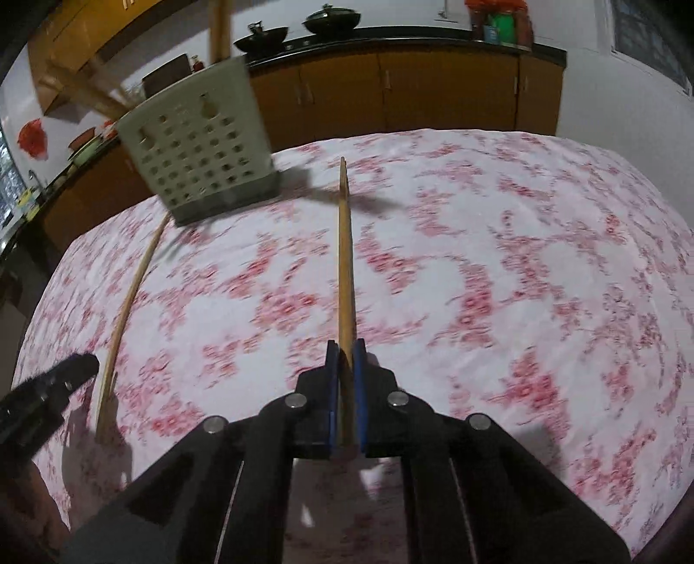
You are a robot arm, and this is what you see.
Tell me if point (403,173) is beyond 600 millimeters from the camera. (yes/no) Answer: no
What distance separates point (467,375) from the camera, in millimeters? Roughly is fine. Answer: 118 millimeters
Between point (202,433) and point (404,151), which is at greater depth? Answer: point (404,151)
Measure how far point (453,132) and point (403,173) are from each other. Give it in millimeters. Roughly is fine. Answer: 149 millimeters
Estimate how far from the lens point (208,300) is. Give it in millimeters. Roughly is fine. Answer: 177 millimeters
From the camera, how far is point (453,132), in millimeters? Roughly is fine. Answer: 304 millimeters
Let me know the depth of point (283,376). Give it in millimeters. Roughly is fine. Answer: 134 millimeters
